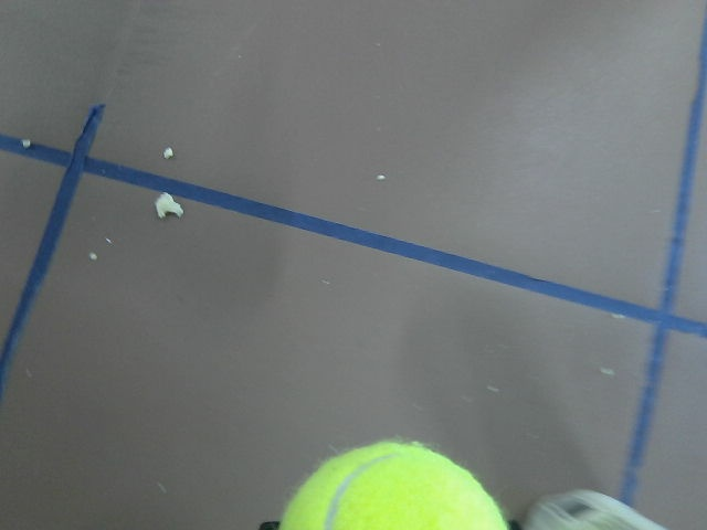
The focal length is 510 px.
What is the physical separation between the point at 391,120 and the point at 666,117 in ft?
0.647

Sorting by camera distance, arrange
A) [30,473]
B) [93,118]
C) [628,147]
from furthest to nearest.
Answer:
[628,147] → [93,118] → [30,473]

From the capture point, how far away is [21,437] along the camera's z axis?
298 mm

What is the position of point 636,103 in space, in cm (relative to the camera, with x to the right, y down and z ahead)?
(19.9, -11.5, 36.0)

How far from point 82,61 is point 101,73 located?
0.014m

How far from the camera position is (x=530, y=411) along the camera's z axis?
0.331 m

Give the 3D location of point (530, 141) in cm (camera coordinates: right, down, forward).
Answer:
(12.1, -8.5, 34.9)

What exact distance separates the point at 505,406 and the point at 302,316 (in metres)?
0.143

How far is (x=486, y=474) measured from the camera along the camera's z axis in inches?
12.77

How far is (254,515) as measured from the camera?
0.307 m

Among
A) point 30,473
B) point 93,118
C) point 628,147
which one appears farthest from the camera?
point 628,147

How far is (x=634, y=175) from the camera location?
1.162ft

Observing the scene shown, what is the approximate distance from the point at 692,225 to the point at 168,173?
0.354 m

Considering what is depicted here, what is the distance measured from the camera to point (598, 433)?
334 millimetres

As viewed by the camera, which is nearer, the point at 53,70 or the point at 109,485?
the point at 109,485

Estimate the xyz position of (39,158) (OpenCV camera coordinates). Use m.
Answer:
(-0.194, -0.067, 0.315)

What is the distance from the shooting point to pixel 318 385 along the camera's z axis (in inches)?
12.56

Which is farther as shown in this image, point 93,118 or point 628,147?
point 628,147

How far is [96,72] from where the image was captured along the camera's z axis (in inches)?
12.75

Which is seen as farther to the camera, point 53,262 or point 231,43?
point 231,43

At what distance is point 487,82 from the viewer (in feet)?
1.148

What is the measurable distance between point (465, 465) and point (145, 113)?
0.301 m

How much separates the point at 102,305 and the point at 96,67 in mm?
151
